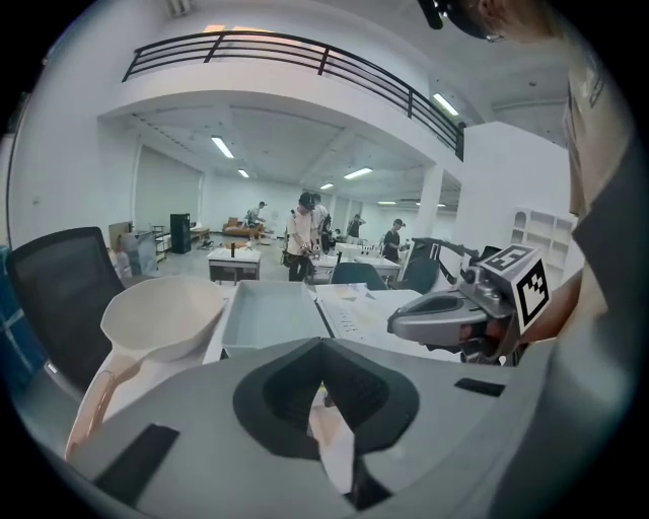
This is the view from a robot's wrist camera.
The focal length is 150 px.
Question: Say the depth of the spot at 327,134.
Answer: ~232.1 cm.

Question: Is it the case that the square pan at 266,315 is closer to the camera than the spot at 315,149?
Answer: Yes.

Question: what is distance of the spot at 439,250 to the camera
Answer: ~170.3 cm.

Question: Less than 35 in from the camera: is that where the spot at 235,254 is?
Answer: No.

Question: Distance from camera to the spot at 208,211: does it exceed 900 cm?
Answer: No.

